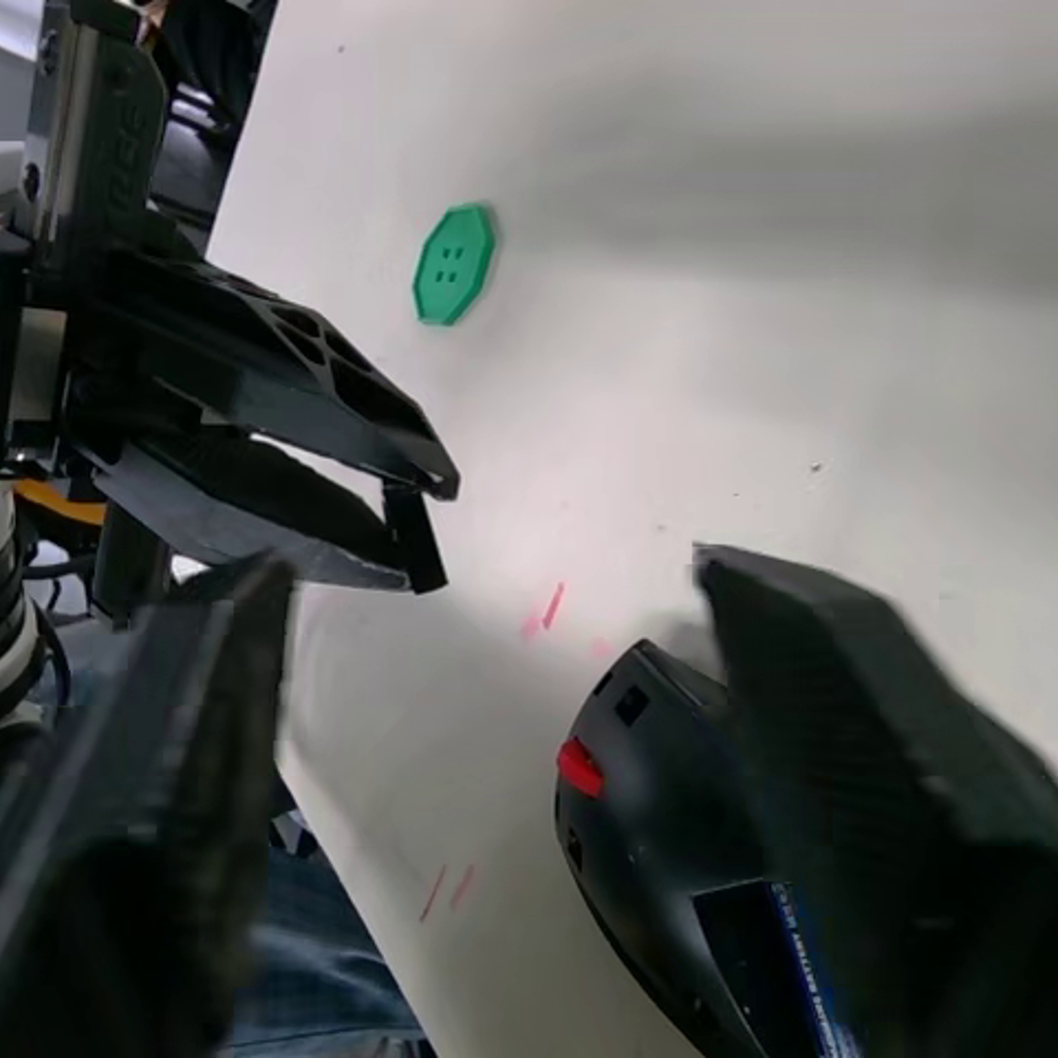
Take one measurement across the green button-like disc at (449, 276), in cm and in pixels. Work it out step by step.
Real span ~ 4.6 cm
Edge pixels: (436, 325), (471, 204)
Span in the image = sqrt((471 - 436)**2 + (325 - 204)**2) = 126 px
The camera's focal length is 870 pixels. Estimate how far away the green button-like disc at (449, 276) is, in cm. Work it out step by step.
Distance = focal length * real span / span in the image = 870 * 4.6 / 126 = 31.8 cm
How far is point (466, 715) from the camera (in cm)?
27.0
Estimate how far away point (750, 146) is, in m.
0.225
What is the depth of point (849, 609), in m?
0.075
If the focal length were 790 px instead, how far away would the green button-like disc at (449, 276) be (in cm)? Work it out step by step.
Distance = focal length * real span / span in the image = 790 * 4.6 / 126 = 28.8 cm
